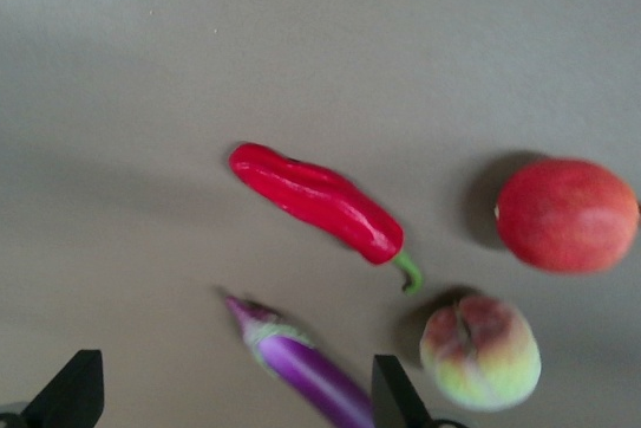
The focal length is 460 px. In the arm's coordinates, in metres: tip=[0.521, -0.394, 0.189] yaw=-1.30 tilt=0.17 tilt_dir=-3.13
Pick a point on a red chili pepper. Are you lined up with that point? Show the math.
Red chili pepper: at (308, 190)
Spot straight below the gripper: (264, 224)
Error right in the picture: about 0.032 m
Error up in the picture: about 0.034 m
Picture right, in the arm's axes = (cos(yaw), sin(yaw)) = (cos(-1.30), sin(-1.30)) = (0.267, -0.964)
Picture up, in the arm's axes = (-sin(yaw), cos(yaw)) = (0.964, 0.267)
Move = error right * picture right + error up * picture up = 0.032 * (0.267, -0.964) + 0.034 * (0.964, 0.267) = (0.041, -0.022) m
Goal = tip + move = (0.521, -0.394) + (0.041, -0.022) = (0.562, -0.416) m
Length of the move = sqrt(0.041^2 + (-0.022)^2) = 0.047 m
Lined up (within 0.02 m)? 0.047 >= 0.02, so no
